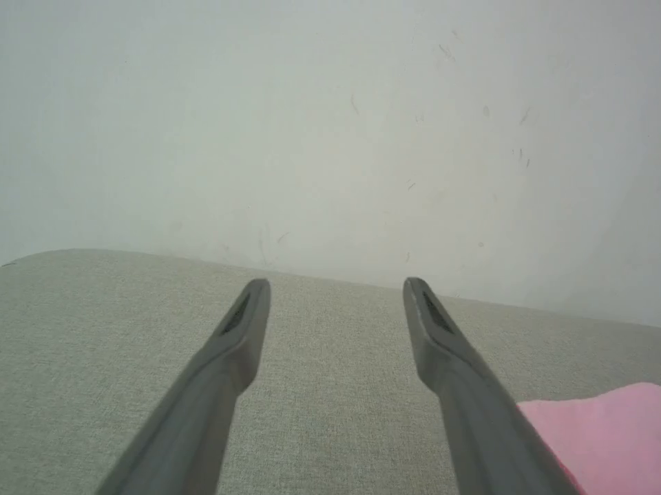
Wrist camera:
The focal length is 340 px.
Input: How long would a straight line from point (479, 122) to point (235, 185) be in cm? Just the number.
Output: 39.5
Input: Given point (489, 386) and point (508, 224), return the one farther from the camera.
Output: point (508, 224)
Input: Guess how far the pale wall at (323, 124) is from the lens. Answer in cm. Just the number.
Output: 51.0
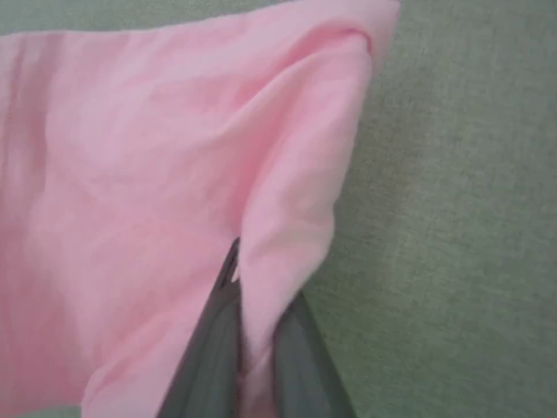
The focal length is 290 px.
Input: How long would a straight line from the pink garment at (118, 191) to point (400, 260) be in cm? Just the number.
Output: 12.1
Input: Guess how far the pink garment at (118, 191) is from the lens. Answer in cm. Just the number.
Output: 11.6
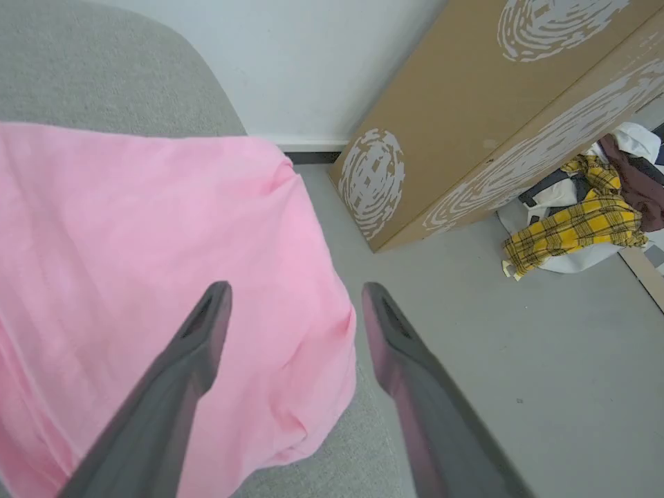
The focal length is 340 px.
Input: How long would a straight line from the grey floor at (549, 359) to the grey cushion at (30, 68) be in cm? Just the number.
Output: 99.8
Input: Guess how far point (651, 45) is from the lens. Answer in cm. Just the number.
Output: 47.9
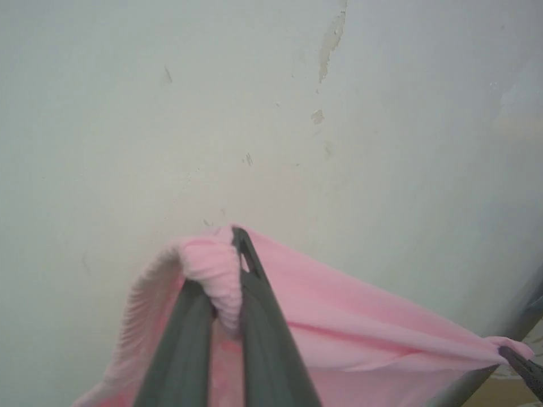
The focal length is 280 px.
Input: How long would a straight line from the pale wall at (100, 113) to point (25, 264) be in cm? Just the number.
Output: 17.4
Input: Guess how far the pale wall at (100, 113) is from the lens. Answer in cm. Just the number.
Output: 24.0
